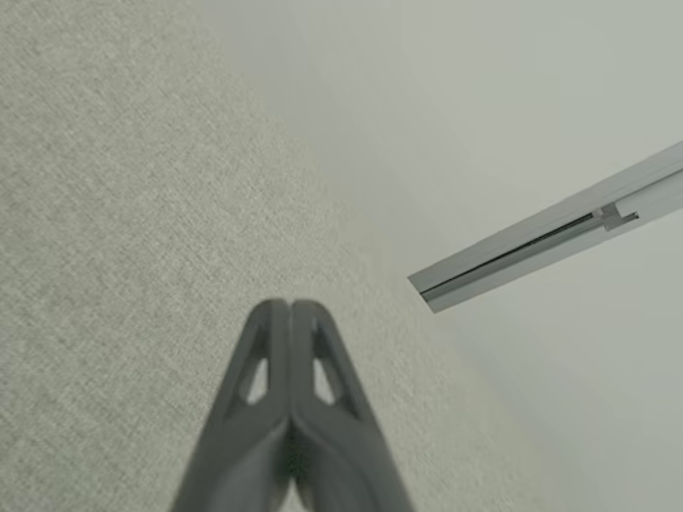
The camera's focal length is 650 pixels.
Q1. For this image, determine the depth of point (175, 404).
A1. Looks like 20.8 cm.

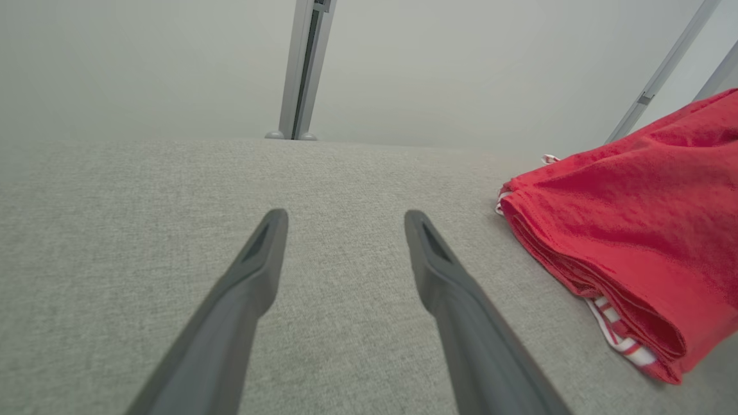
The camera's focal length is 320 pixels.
Q2. For this image, determine the depth of point (702, 285).
A2. Looks like 21.7 cm.

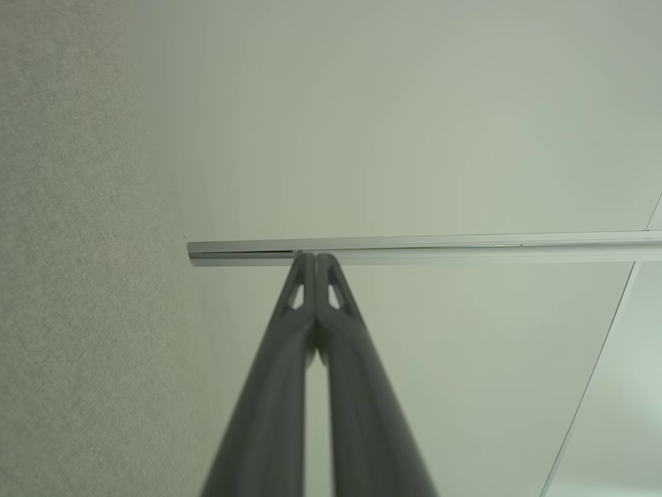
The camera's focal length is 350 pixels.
Q3. For this image, determine the depth of point (576, 313).
A3. Looks like 75.6 cm.

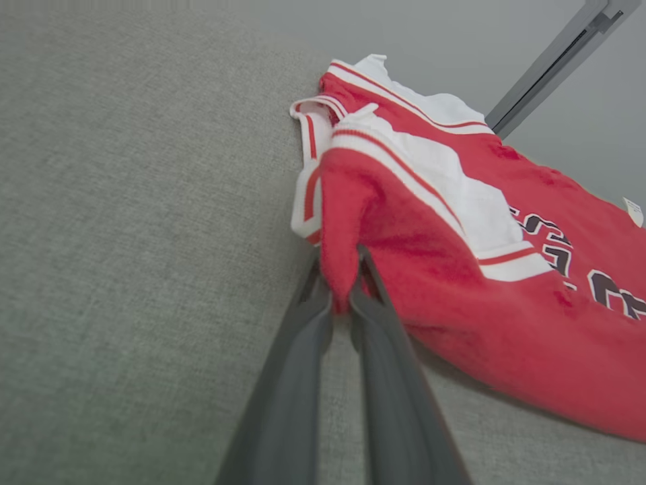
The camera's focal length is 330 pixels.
Q4. For this image, determine the depth of point (469, 457).
A4. Looks like 12.7 cm.

